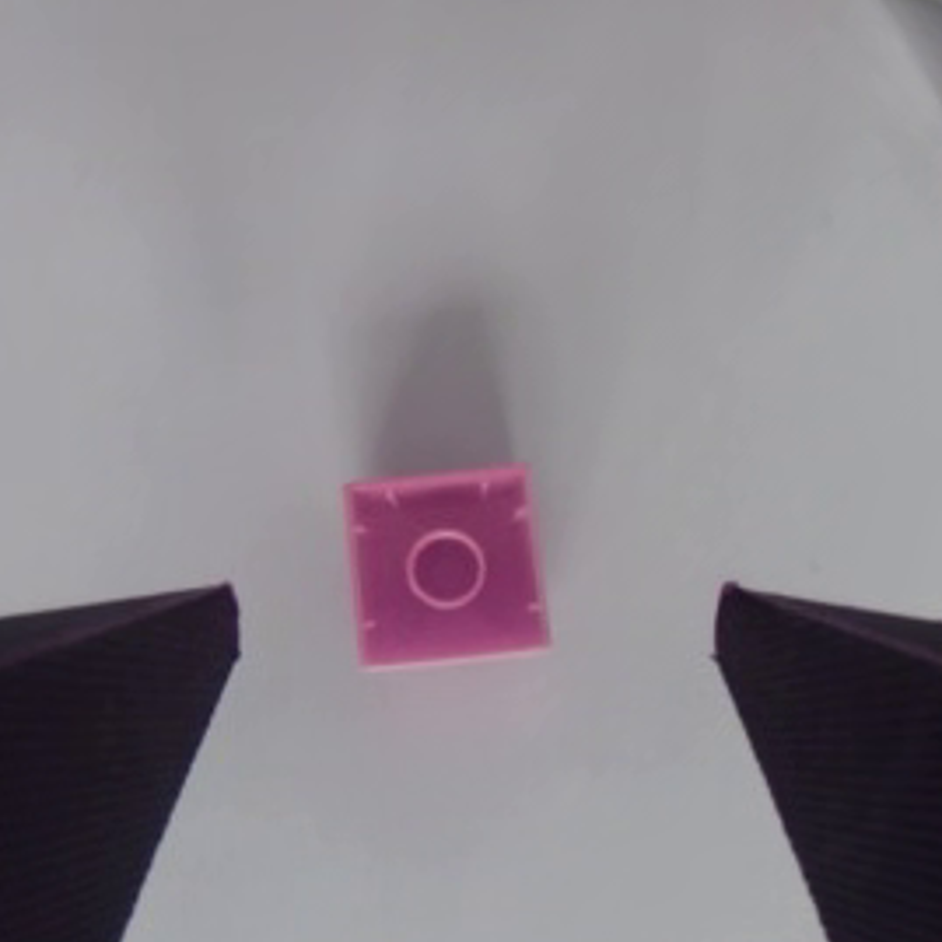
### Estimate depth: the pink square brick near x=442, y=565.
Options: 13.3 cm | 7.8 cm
13.3 cm

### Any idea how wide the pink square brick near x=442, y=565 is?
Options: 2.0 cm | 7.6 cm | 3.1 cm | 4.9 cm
3.1 cm

